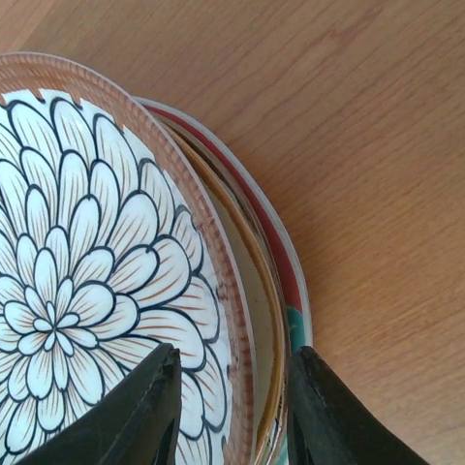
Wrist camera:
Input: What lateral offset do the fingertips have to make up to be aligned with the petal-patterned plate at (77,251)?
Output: 2.6 in to the left.
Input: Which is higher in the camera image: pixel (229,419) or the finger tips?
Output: The finger tips.
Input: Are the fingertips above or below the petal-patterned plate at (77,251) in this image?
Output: Below.
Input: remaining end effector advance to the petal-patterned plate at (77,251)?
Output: 2.5 in.
